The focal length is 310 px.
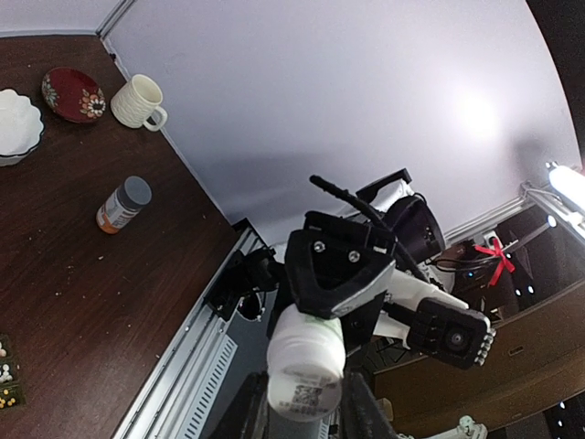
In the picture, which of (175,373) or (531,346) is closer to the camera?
(175,373)

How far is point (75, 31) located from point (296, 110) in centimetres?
64.1

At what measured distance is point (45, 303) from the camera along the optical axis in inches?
12.32

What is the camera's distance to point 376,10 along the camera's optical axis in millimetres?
560

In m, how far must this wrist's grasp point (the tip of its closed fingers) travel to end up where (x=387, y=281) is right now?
0.095

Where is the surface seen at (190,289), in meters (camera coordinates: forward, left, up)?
(0.572, 0.217, -0.120)

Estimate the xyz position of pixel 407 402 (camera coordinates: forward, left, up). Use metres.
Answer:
(2.484, -1.009, -1.654)

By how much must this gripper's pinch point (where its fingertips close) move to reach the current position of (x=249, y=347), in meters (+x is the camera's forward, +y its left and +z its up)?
(0.538, 0.112, -0.208)

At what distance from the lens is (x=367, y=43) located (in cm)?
59.8

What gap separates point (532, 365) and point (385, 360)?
1776 mm

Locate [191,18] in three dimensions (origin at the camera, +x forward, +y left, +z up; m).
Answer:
(0.623, 0.277, 0.530)

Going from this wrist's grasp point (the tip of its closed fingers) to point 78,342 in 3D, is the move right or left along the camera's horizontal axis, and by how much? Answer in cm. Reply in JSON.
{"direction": "left", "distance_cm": 31.1}

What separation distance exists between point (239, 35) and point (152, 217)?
0.470 meters

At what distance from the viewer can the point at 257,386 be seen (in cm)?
8.5

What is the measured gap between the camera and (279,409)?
0.087m

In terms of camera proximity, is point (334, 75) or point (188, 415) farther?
point (334, 75)

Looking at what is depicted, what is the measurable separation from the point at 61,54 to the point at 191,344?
0.696m

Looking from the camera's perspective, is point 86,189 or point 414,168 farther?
point 414,168

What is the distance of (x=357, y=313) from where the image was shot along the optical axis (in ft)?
0.612

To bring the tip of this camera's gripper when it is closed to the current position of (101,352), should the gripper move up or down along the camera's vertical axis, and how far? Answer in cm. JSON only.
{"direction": "down", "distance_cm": 12.6}

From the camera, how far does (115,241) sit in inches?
18.41

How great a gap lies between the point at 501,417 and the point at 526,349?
66.0cm

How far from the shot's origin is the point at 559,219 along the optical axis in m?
0.494

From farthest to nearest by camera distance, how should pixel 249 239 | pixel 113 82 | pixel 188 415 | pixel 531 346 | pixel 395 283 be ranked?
pixel 531 346, pixel 249 239, pixel 113 82, pixel 188 415, pixel 395 283

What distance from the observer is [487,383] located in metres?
2.129

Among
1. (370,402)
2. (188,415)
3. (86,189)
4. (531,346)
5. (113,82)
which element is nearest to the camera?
(370,402)

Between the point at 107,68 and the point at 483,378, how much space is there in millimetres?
3182
